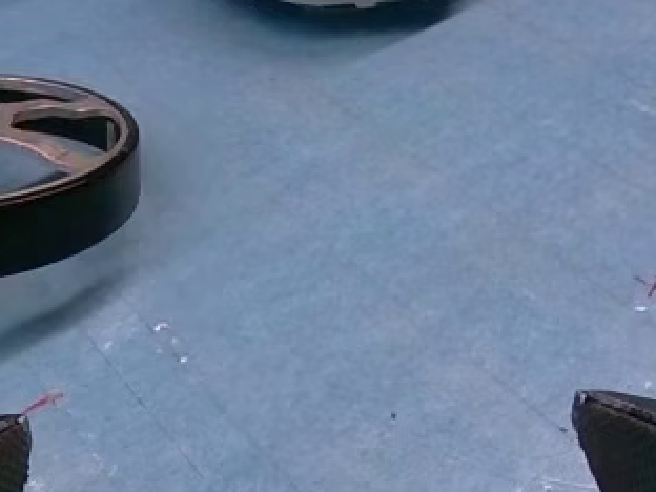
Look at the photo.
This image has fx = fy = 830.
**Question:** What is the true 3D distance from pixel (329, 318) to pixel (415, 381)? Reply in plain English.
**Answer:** About 0.024 m apart.

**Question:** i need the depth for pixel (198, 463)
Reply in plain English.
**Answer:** 0.160 m.

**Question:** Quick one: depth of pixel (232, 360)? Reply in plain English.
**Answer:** Its depth is about 0.178 m.

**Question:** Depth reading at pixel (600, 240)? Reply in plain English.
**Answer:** 0.210 m, roughly.

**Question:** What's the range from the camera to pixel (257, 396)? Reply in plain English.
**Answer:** 0.172 m or so.

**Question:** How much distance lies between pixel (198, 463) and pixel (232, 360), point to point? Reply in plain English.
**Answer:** I get 0.026 m.

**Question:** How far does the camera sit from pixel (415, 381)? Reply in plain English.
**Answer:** Looks like 0.177 m.

